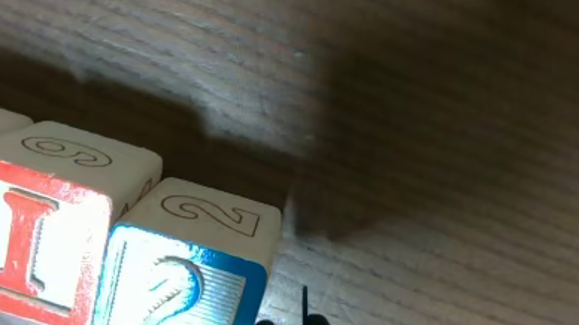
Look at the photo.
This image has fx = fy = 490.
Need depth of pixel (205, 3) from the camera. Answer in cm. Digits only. 10.4
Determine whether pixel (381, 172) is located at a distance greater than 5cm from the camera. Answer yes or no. yes
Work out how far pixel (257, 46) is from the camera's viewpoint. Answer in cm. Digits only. 10.5
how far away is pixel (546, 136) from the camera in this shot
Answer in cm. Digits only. 10.7
